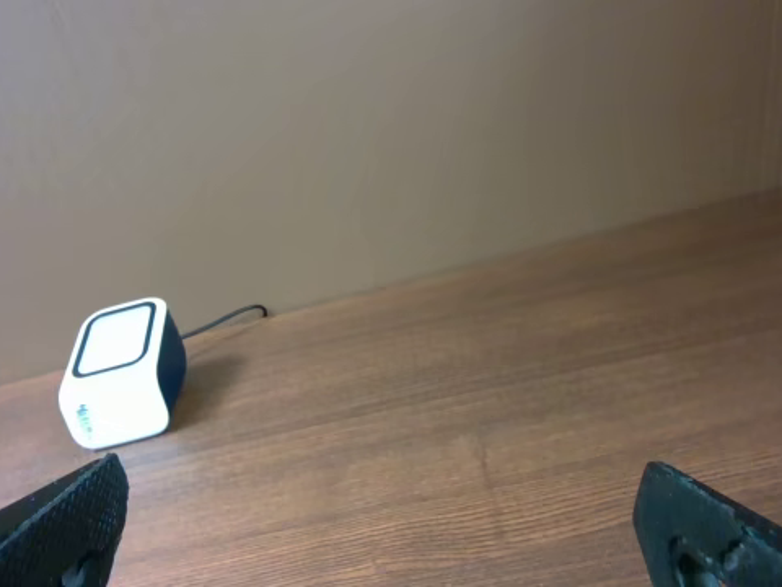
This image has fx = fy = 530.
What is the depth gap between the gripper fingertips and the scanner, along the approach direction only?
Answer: 0.309 m
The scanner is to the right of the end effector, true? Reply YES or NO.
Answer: NO
